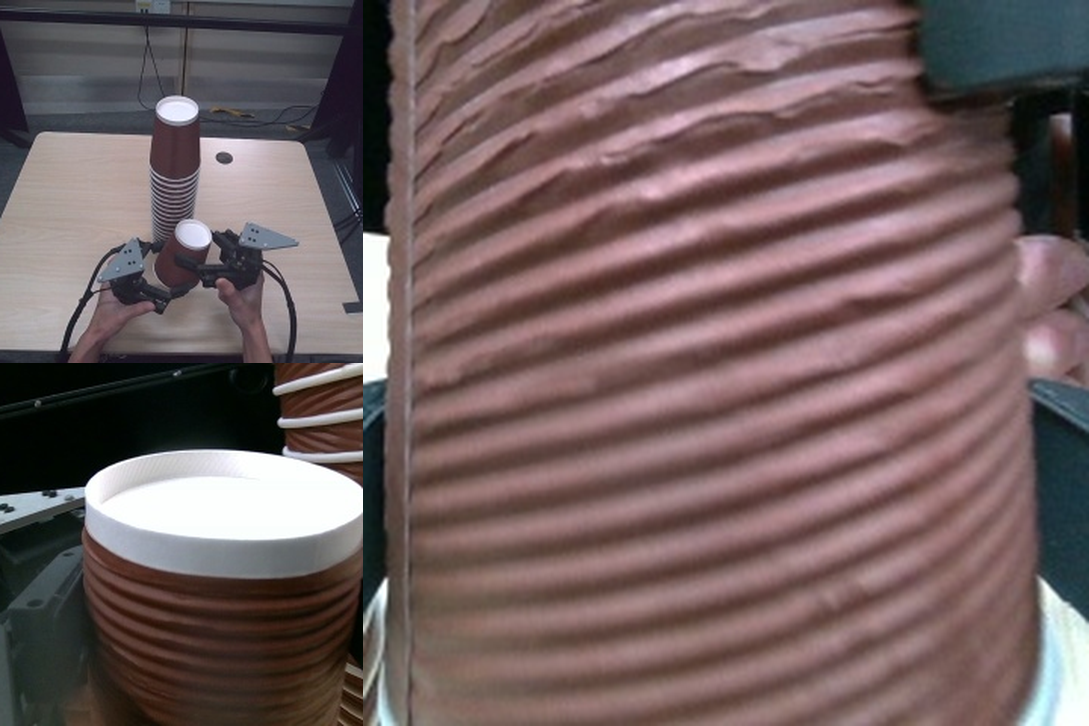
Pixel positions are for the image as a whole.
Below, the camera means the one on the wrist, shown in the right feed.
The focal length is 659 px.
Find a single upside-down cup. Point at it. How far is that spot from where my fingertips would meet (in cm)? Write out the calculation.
Where the fingertips would meet: pixel (694, 407), depth ≈ 11.4 cm
Single upside-down cup: pixel (709, 376), depth ≈ 5.4 cm
Ahead = object depth - fingertip depth = 5.4 - 11.4 = -6.0 cm
Right of the fingertips ≈ -0.4 cm
Down from the fingertips ≈ -0.6 cm
Straight-line distance = √(ahead² + right² + down²) = √((-6.0)² + (-0.4)² + (-0.6)²) = 6.0 cm
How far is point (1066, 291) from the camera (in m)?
0.14
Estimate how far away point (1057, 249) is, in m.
0.13
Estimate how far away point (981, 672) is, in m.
0.06
